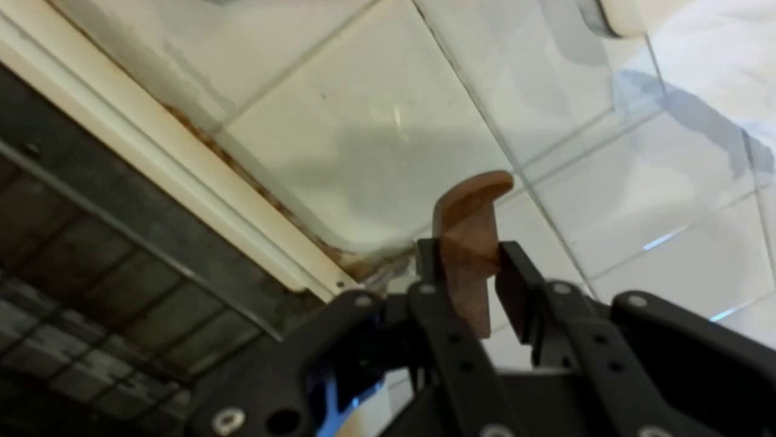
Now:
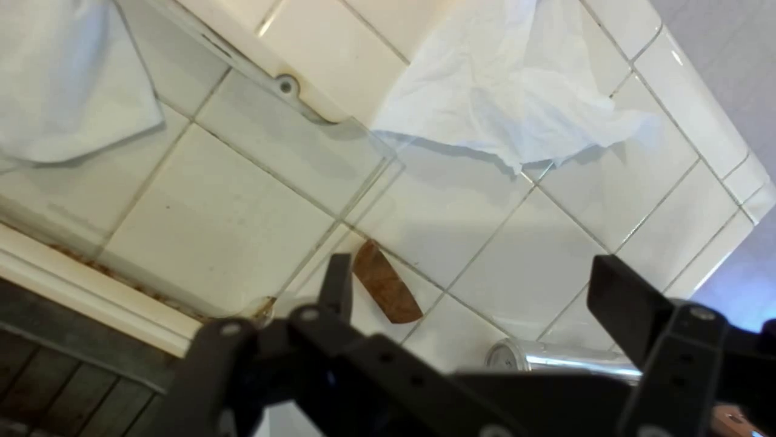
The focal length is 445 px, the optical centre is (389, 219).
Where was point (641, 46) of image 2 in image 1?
out of view
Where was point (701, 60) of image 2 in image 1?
out of view
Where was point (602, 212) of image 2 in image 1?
out of view
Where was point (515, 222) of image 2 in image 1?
[702, 227]
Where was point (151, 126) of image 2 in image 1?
out of view
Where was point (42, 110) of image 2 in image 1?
out of view
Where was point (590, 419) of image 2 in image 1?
on the gripper
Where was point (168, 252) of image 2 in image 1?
[296, 151]
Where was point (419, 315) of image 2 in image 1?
hidden
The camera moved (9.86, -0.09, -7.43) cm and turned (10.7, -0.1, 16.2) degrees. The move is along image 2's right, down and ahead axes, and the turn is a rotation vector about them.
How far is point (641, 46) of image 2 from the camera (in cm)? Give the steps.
Same point in image 1: out of view, so can't triangulate
Depth ~ 33.0 cm
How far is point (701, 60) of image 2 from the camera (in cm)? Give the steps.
Same point in image 1: out of view, so can't triangulate
Depth ~ 35.0 cm
